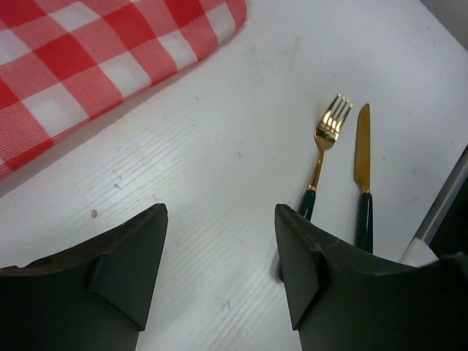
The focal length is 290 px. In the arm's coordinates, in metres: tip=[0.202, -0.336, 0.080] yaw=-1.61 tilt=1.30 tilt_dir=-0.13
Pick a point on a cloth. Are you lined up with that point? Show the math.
Cloth: pixel (75, 58)
Going straight down, the gripper lands at: (198, 237)
Offset right in the picture ≈ -0.101 m
Offset up in the picture ≈ 0.117 m
Picture right, in the arm's axes = (cos(yaw), sin(yaw)) = (cos(-1.61), sin(-1.61)) = (-0.039, -0.999)
Picture up, in the arm's axes = (-sin(yaw), cos(yaw)) = (0.999, -0.039)
Move = offset right × picture right + offset up × picture up = -0.101 × (-0.039, -0.999) + 0.117 × (0.999, -0.039) = (0.121, 0.096) m
Goal = tip + move = (0.202, -0.336) + (0.121, 0.096) = (0.323, -0.240) m
Distance to move = √(0.121² + 0.096²) = 0.154 m
Lined up (within 0.02 m)? 0.154 ≥ 0.02, so no
